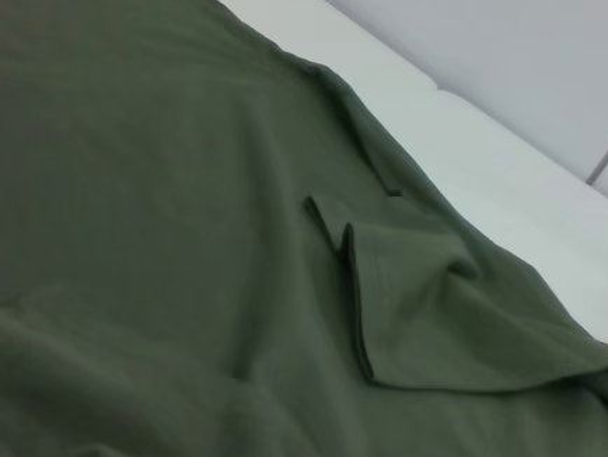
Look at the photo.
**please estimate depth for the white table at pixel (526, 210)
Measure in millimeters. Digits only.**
713

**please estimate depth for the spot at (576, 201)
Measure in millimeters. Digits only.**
809

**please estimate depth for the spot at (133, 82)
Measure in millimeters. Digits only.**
545

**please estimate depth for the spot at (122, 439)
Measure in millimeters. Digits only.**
263

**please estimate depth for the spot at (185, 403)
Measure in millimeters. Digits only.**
296

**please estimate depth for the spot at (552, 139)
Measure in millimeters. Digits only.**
900

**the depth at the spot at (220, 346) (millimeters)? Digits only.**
352

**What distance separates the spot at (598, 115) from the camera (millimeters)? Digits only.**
874

